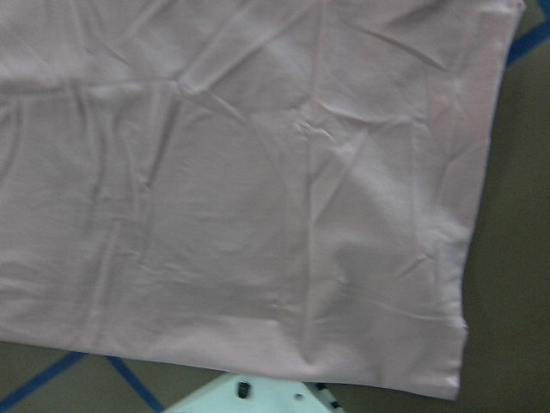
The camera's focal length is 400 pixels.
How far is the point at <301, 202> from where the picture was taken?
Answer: 10.9 inches
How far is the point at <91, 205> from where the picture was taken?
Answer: 11.5 inches
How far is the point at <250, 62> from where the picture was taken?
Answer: 10.2 inches
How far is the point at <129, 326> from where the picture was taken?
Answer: 12.3 inches
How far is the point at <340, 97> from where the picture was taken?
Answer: 10.2 inches
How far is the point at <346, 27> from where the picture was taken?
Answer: 9.8 inches
